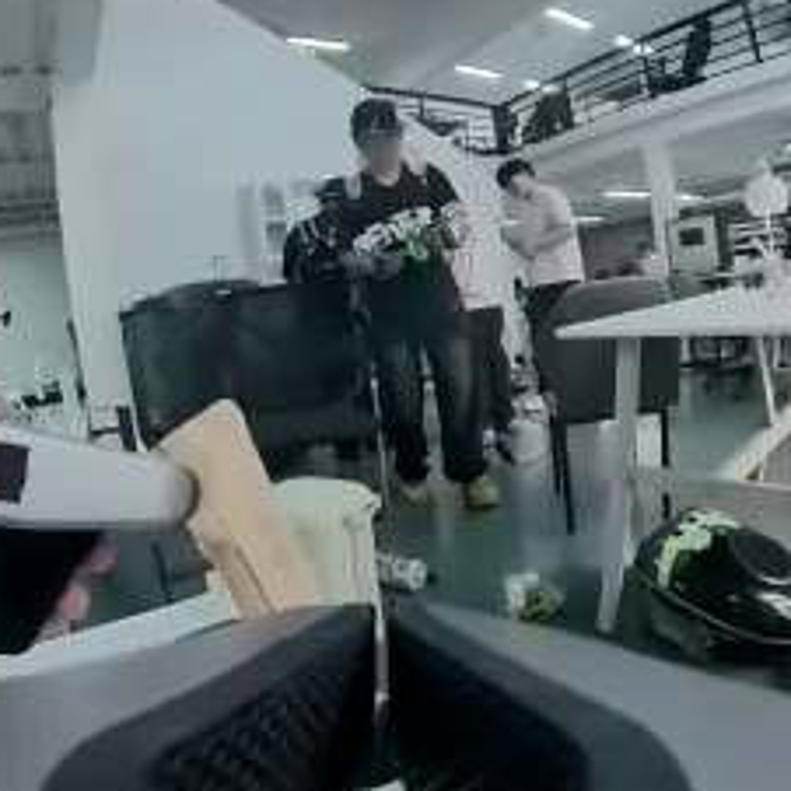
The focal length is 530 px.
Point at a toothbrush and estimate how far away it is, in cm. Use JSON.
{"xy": [215, 516], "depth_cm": 19.1}
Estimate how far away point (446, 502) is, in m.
2.03
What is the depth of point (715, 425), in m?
2.50
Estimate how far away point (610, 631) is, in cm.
110.0
